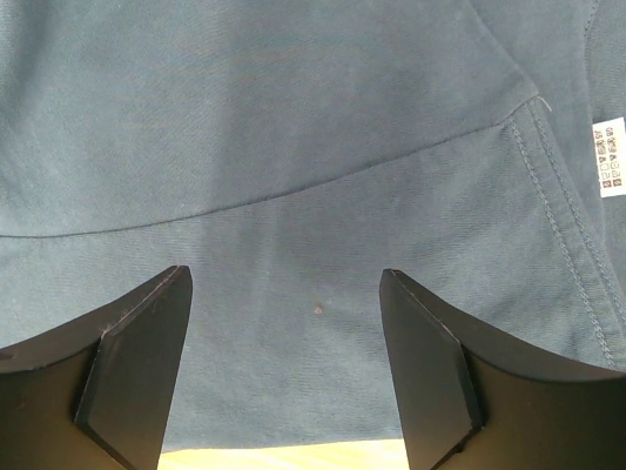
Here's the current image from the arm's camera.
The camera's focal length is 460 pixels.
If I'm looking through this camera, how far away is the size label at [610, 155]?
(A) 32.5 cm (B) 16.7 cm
B
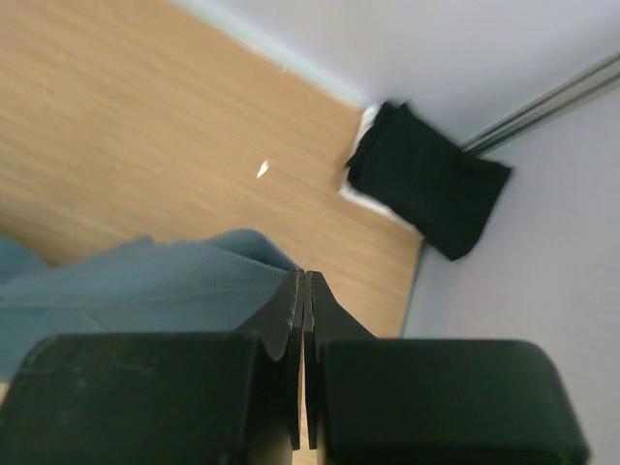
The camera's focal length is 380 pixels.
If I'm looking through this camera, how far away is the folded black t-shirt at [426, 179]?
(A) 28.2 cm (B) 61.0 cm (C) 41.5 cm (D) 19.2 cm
B
